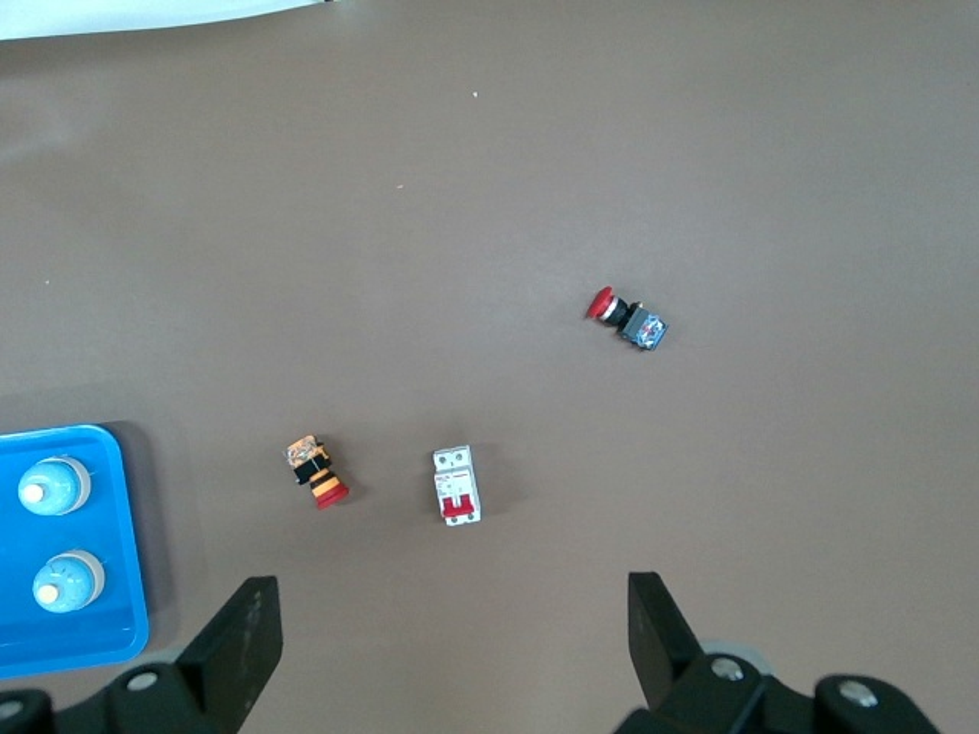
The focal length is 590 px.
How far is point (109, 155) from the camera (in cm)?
64.2
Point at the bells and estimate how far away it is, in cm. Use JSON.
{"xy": [49, 485], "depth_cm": 61.6}
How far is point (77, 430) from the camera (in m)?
0.62
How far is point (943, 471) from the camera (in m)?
0.65
